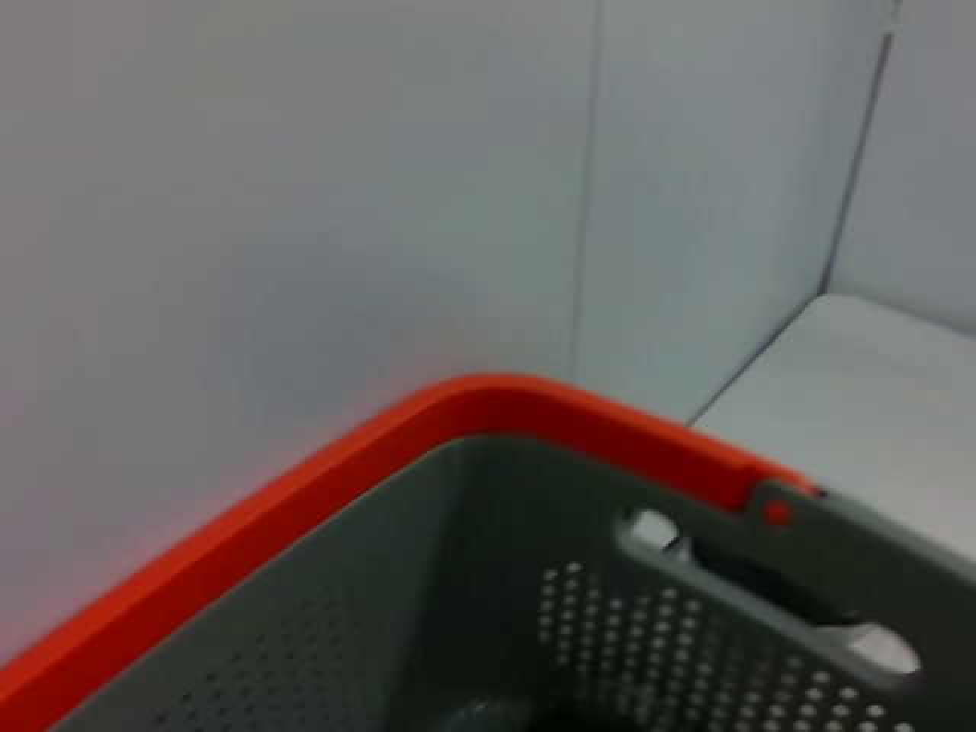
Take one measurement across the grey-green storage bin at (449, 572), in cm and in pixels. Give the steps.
Physical size ≈ 23.8 cm
Opposite edges: (166, 554), (947, 554)
Apparent size = 947 − 166 = 781 px
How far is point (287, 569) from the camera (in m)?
0.317
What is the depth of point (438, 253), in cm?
33.1
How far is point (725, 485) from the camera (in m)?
0.325
